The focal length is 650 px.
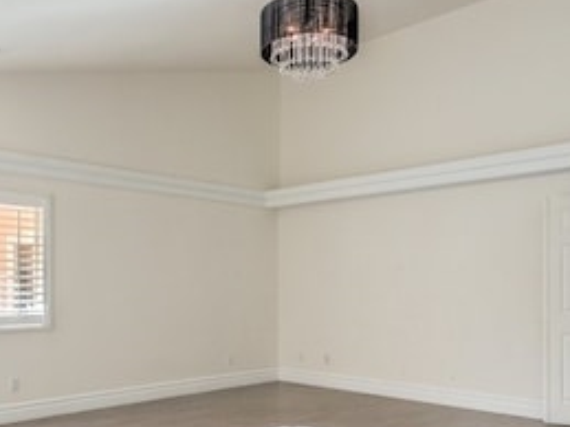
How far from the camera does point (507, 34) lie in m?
7.44

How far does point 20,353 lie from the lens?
19.4ft

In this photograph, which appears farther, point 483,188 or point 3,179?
point 483,188

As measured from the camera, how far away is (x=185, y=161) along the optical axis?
7870 mm

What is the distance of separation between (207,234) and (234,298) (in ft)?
3.04

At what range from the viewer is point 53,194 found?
639 centimetres

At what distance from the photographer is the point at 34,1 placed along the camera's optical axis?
407cm

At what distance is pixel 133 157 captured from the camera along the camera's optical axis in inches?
286

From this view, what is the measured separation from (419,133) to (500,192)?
123 cm

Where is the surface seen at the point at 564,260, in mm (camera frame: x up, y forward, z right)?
(-499, 6624, 2618)

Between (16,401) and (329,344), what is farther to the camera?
(329,344)

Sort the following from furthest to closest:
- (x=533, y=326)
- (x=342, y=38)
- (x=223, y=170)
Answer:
(x=223, y=170)
(x=533, y=326)
(x=342, y=38)

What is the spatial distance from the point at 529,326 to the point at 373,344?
1816 mm

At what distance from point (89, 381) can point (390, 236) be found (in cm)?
390

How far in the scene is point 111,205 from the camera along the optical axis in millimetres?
6941

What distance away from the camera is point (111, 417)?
6159mm

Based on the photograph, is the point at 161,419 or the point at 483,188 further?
the point at 483,188

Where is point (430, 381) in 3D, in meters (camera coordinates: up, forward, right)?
(-1.94, 7.47, 1.62)

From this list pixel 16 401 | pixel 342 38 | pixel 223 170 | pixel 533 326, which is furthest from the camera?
pixel 223 170

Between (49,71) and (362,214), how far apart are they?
404 centimetres

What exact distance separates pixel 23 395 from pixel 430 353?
14.7 ft

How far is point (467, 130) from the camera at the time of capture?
760cm

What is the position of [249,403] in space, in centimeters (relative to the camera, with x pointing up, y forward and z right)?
(-214, 705, -40)
